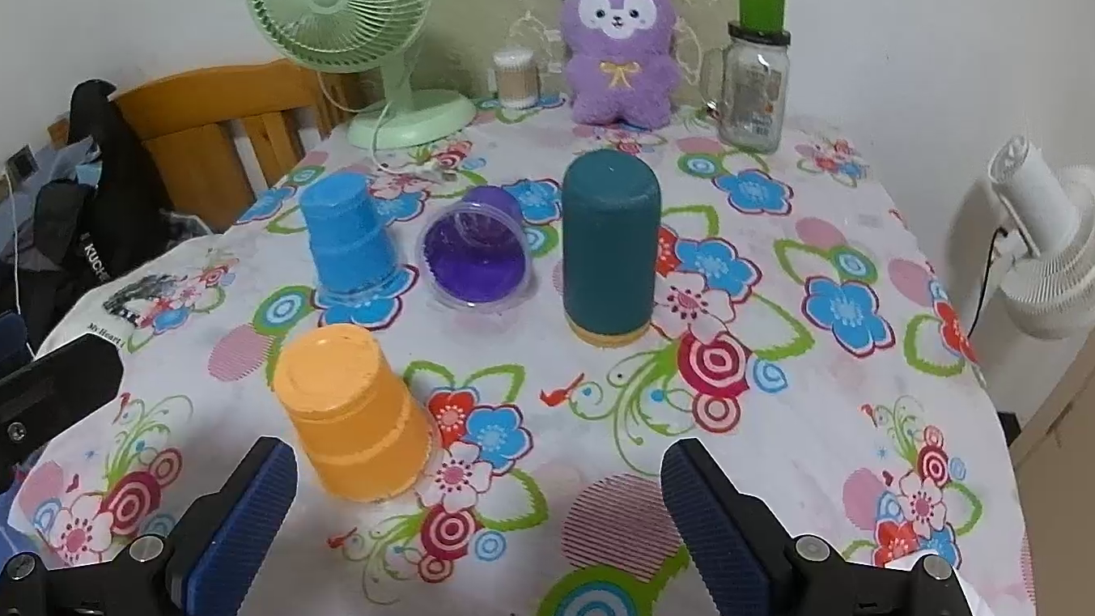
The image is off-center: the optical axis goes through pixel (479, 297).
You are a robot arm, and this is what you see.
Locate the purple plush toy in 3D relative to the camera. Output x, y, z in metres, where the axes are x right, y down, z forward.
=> (0.161, -0.335, 0.485)
